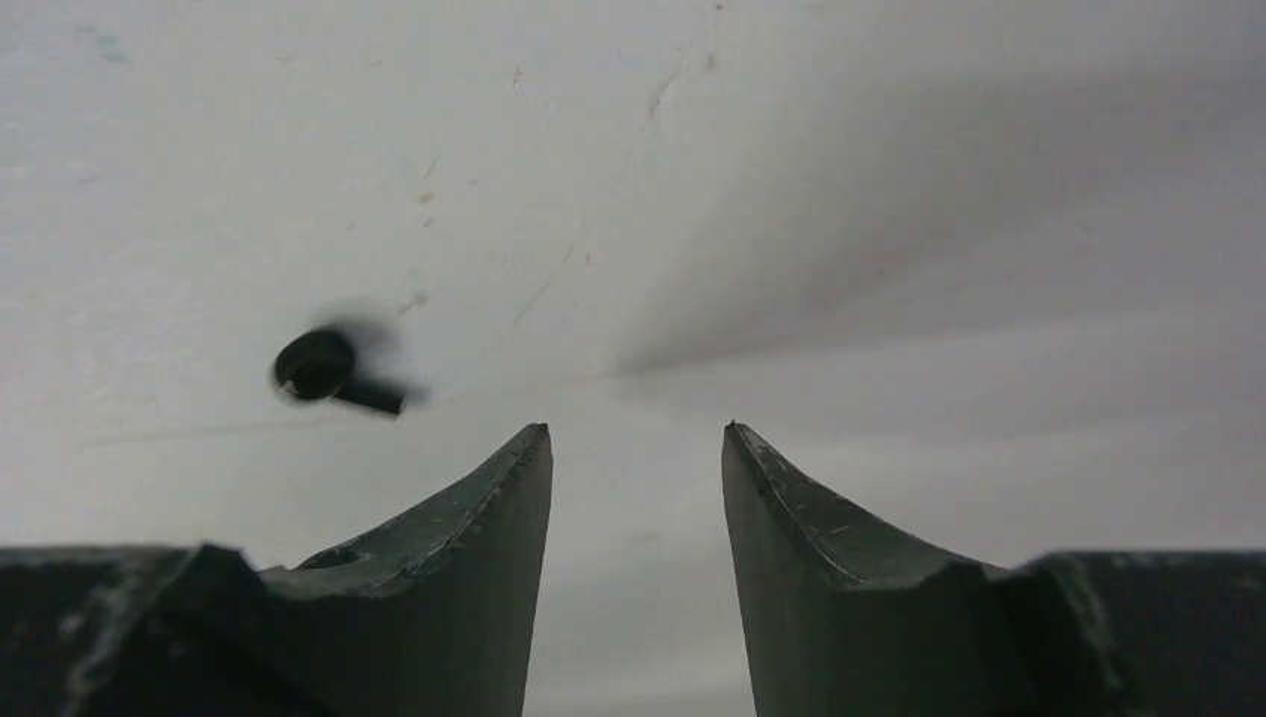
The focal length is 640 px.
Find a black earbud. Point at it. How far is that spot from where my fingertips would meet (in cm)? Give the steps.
Where the fingertips would meet: at (636, 435), depth ~ 14.9 cm
Black earbud: at (314, 369), depth ~ 14.3 cm
Ahead = object depth - fingertip depth = 14.3 - 14.9 = -0.6 cm
Right of the fingertips ~ -7.2 cm
Down from the fingertips ~ -1.5 cm
Distance = sqrt(ahead**2 + right**2 + down**2) = sqrt((-0.6)**2 + (-7.2)**2 + (-1.5)**2) = 7.4 cm
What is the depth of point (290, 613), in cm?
4.4
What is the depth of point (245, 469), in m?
0.170
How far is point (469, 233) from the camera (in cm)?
13.9
